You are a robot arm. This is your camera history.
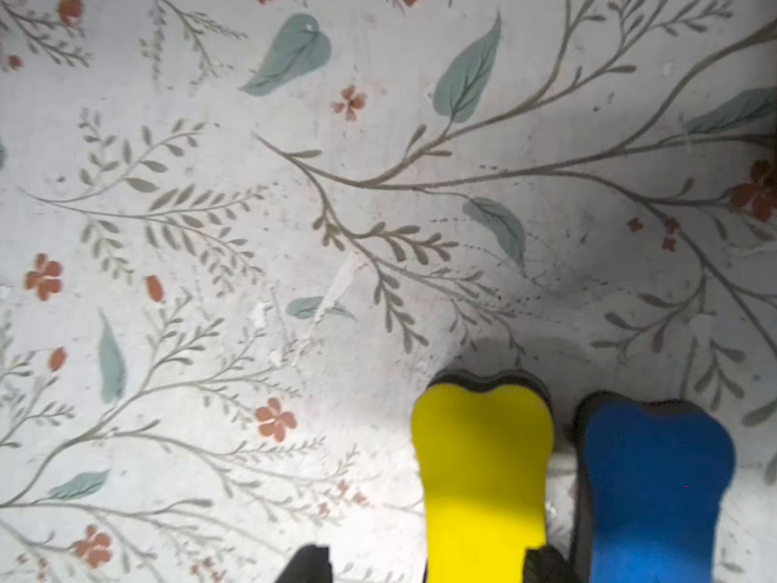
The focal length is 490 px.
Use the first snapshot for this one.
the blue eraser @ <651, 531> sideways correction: Right: 5.6cm.
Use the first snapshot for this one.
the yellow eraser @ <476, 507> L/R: Right.
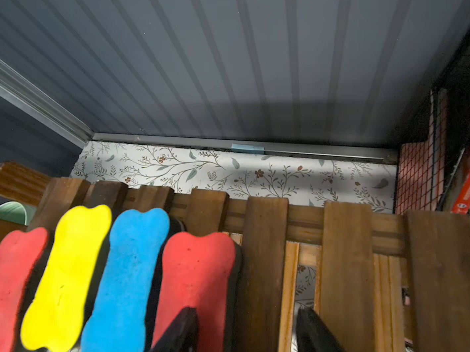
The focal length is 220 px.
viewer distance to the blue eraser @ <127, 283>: 11.0cm.
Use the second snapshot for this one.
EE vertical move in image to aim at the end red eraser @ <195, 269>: Up.
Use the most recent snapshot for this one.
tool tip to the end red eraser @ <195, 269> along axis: 1.5cm.
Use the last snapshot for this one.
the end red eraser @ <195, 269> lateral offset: Left: 2.6cm.
